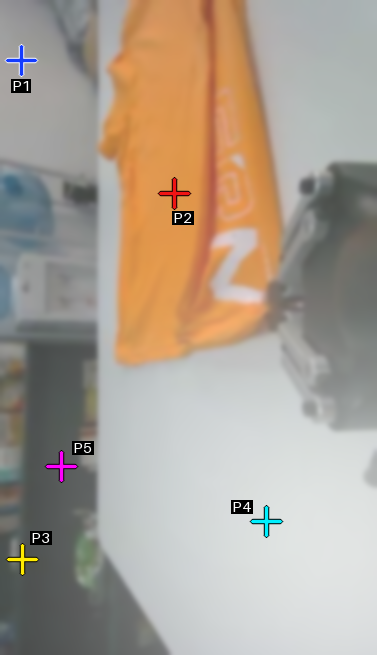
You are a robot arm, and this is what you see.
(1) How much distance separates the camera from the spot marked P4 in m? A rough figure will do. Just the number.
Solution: 0.23
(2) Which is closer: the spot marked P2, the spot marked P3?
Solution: spot marked P2
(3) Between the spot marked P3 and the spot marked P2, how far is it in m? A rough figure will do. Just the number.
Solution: 1.66
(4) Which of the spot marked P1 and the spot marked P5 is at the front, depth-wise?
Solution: spot marked P5
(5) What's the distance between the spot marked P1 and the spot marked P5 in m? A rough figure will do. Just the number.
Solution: 2.29
